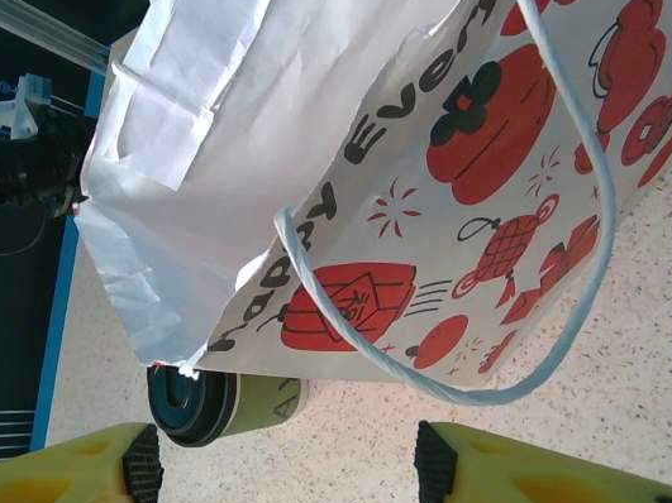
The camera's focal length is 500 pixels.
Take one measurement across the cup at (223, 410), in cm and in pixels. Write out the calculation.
Actual span ≈ 11.9 cm
Edge pixels: (149, 404), (292, 417)
Span in pixels = sqrt((292 - 149)^2 + (417 - 404)^2) = 144 px
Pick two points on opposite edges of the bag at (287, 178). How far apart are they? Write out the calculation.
Actual span ≈ 30.5 cm
Edge pixels: (82, 178), (653, 178)
Span in pixels = 653 - 82 = 571 px
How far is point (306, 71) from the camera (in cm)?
25.8
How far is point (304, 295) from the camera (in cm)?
17.9
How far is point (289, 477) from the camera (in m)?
0.43
